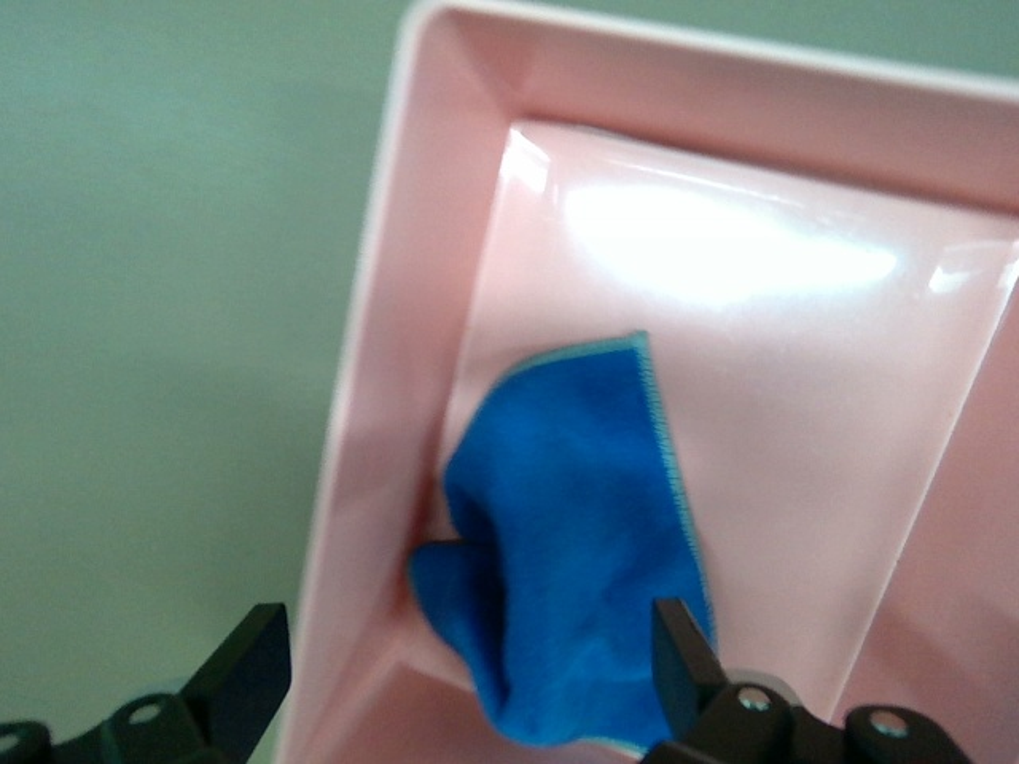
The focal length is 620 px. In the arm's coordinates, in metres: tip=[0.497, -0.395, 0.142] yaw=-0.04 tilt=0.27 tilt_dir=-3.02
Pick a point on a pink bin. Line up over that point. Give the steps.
Pink bin: at (793, 214)
Going straight down, the gripper lands at: (555, 477)
Error right in the image ≈ 0.098 m
Error up in the image ≈ 0.114 m
Image right, in the arm's axes = (cos(yaw), sin(yaw)) = (cos(-0.04), sin(-0.04)) = (0.999, -0.040)
Image up, in the arm's axes = (-sin(yaw), cos(yaw)) = (0.040, 0.999)
Move = error right × image right + error up × image up = 0.098 × (0.999, -0.040) + 0.114 × (0.040, 0.999) = (0.102, 0.110) m
Goal = tip + move = (0.497, -0.395) + (0.102, 0.110) = (0.599, -0.285) m
Distance to move = √(0.102² + 0.110²) = 0.150 m
Lined up before the move (within 0.02 m)? 0.150 ≥ 0.02, so no
